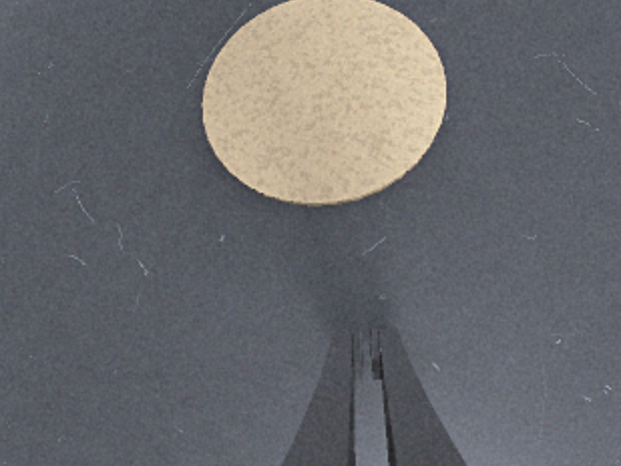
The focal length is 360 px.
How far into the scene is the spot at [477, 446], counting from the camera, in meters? 0.102 meters
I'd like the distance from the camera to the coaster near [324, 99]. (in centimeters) 12.4 centimeters
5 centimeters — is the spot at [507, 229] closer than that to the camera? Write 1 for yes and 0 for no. 0
